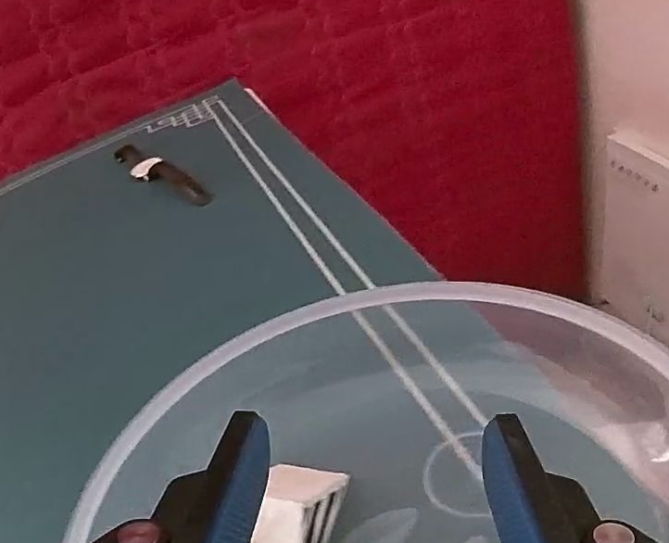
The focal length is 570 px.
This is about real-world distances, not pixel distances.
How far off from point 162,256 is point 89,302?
58 mm

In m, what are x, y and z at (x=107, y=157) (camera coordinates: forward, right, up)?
(0.538, -0.231, 0.114)

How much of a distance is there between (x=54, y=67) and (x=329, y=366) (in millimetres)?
525

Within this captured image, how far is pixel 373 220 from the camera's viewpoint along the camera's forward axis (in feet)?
1.100

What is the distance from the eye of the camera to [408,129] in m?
0.737

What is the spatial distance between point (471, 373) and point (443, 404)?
1.8 centimetres

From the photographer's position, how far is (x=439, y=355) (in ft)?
0.765

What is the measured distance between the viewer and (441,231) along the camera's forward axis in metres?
0.830

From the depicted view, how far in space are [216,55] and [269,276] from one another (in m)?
0.401

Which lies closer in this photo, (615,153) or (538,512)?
(538,512)

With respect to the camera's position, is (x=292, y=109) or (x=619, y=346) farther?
(x=292, y=109)

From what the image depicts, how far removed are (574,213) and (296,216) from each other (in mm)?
708

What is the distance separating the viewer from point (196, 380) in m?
0.214

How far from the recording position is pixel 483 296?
219 mm

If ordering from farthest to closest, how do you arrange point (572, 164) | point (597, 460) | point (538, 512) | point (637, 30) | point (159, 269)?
point (572, 164) > point (637, 30) > point (159, 269) > point (597, 460) > point (538, 512)

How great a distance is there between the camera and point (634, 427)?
178mm

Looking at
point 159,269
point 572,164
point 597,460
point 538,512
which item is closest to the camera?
point 538,512

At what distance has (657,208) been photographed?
2.438 feet

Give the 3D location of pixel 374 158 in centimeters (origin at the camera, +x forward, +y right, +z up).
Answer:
(74.1, 5.2, 14.8)

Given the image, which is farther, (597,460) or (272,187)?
(272,187)

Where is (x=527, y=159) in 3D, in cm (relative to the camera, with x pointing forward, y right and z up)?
(82.6, 29.4, 17.2)

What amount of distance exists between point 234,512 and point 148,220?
1.144ft

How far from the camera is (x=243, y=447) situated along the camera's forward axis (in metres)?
0.101
